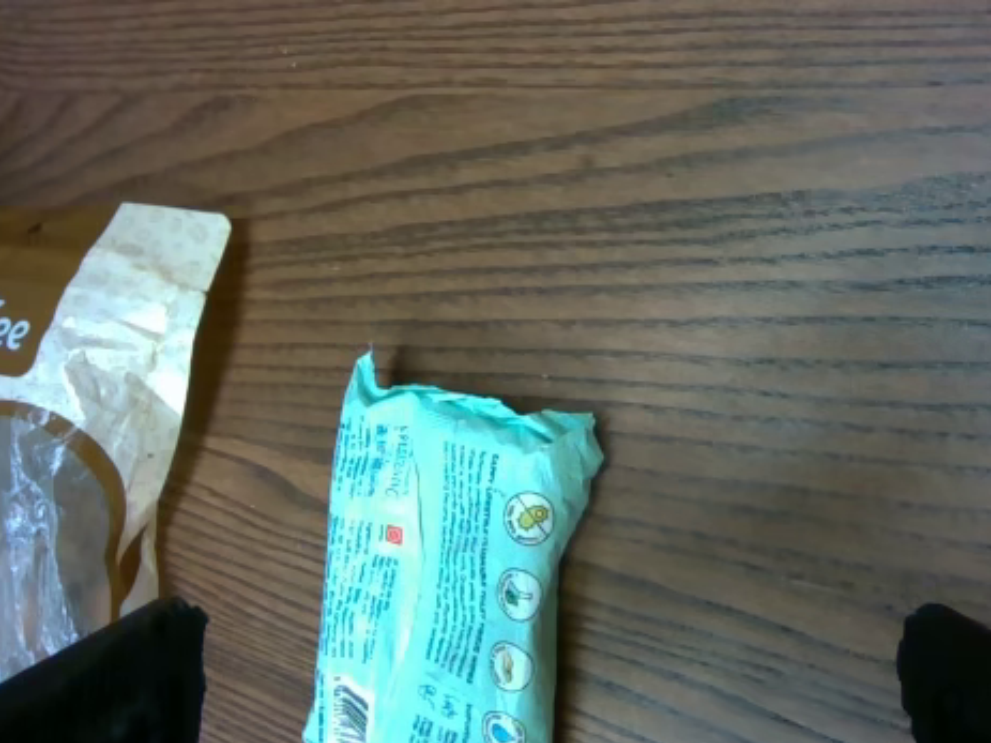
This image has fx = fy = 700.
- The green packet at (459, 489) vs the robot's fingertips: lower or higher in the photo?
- Higher
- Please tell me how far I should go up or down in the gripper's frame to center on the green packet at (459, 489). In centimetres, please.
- Down: 2.6 centimetres
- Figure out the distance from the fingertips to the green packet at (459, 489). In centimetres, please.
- 8.6 centimetres
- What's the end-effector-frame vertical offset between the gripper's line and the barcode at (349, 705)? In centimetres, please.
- Down: 9.0 centimetres
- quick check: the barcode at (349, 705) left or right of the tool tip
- Left
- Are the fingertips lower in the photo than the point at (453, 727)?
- No
